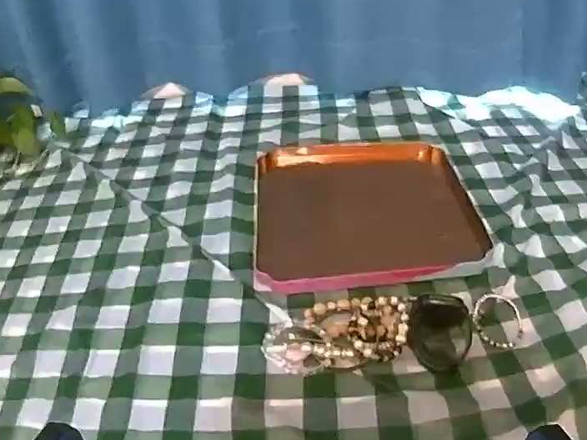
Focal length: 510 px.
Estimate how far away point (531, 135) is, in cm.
72.4
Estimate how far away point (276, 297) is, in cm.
50.3
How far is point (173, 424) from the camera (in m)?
0.404
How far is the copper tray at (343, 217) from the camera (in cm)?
60.5
